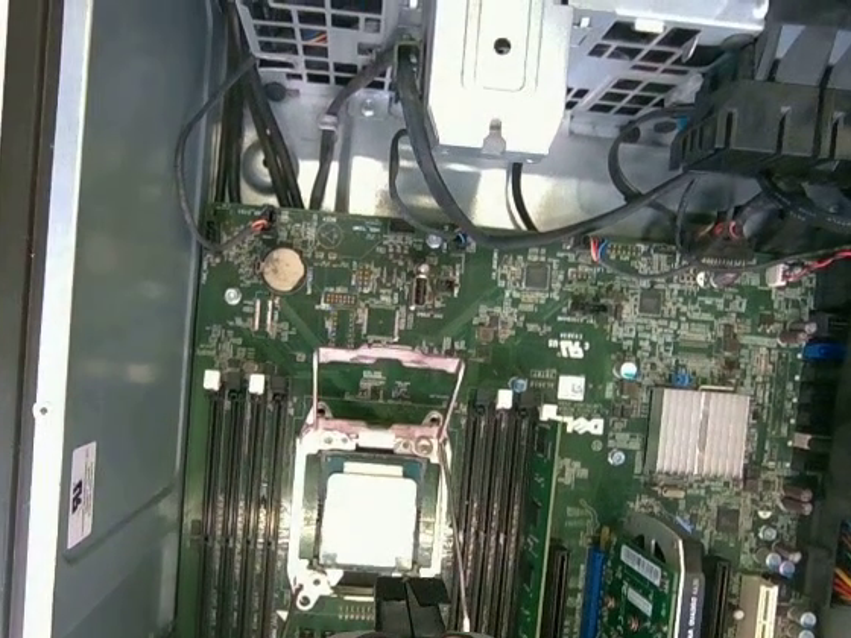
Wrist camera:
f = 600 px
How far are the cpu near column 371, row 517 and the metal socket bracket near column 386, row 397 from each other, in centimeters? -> Approximately 5.9 cm.
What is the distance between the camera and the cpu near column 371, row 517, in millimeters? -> The depth is 292 mm.
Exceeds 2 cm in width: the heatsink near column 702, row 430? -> Yes.
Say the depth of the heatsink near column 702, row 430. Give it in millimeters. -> It's 295 mm away.
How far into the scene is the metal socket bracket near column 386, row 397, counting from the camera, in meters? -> Maybe 0.299 m.
